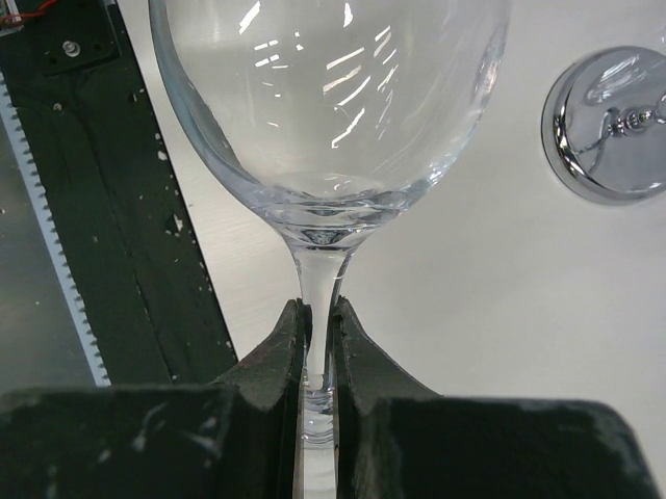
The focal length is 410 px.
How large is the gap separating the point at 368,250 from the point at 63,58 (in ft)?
1.060

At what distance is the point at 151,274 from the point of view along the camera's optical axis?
1.214ft

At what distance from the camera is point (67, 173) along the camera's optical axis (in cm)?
36.4

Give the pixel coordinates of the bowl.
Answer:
(333, 93)

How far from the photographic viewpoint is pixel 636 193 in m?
0.380

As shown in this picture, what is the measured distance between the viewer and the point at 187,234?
0.373 m

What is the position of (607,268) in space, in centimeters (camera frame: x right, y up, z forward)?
(26.7, -1.5, 39.3)

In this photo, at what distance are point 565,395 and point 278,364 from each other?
404 mm

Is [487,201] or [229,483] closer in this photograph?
[229,483]

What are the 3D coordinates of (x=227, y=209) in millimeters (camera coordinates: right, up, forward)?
(-97, 40, 376)

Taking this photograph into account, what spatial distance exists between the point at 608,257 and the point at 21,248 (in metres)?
0.551

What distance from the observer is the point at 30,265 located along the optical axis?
0.365 metres

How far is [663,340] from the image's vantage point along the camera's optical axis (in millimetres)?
397

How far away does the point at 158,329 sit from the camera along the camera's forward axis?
1.217 feet

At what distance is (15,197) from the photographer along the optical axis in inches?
14.33

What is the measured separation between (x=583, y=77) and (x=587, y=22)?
0.061m
